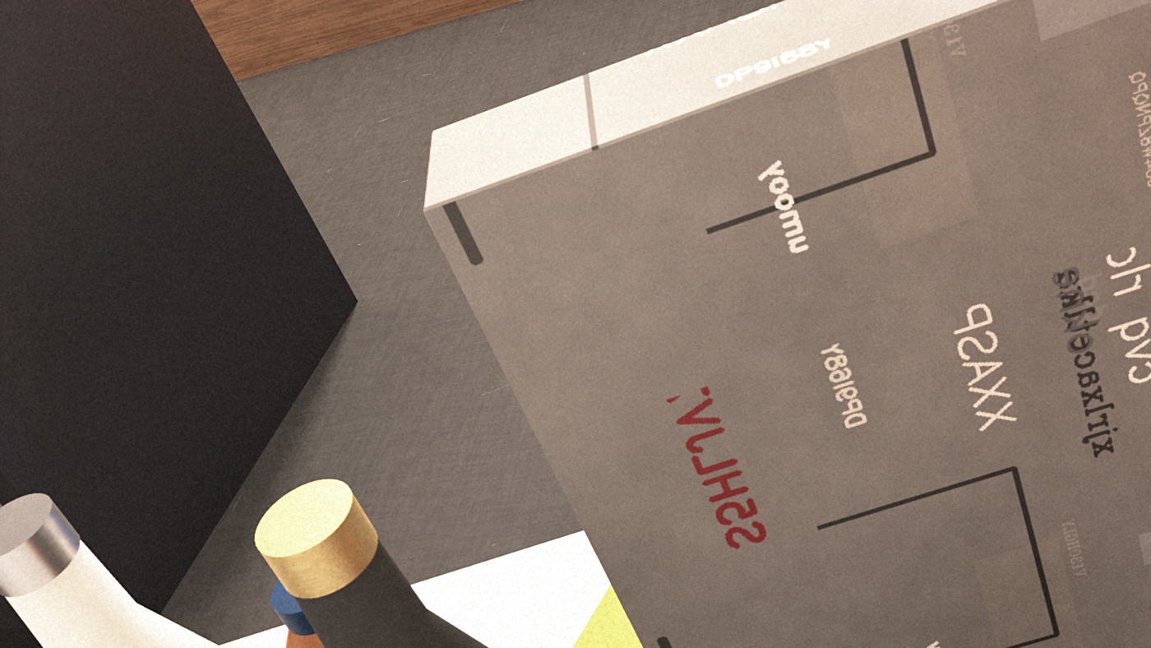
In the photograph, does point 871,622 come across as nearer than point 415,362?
Yes

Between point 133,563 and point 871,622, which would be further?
point 133,563

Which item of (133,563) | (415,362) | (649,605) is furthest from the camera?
(415,362)

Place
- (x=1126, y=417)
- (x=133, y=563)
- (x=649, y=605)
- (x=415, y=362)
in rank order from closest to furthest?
(x=1126, y=417) → (x=649, y=605) → (x=133, y=563) → (x=415, y=362)

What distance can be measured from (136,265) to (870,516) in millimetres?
507

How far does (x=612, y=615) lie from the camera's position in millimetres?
597

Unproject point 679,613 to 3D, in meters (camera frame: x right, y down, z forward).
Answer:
(0.035, 0.097, 0.454)

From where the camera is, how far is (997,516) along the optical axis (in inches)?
17.16

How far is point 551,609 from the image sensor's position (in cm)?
65.8

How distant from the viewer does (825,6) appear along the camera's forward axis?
377 mm

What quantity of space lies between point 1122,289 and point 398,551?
0.45 m

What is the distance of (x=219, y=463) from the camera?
83.2 centimetres

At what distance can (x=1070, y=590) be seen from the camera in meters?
0.46

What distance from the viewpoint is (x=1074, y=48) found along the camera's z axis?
34.9 cm

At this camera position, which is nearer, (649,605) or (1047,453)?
(1047,453)

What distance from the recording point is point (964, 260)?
0.38m

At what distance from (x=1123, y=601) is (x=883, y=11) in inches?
8.92

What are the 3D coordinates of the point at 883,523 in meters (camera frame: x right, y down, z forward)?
(0.098, 0.064, 0.435)

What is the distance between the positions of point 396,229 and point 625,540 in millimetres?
661

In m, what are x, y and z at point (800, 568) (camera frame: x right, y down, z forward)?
(0.073, 0.080, 0.445)

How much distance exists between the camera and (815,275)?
384 millimetres

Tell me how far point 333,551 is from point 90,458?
0.41m

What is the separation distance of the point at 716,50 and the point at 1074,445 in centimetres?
16.7
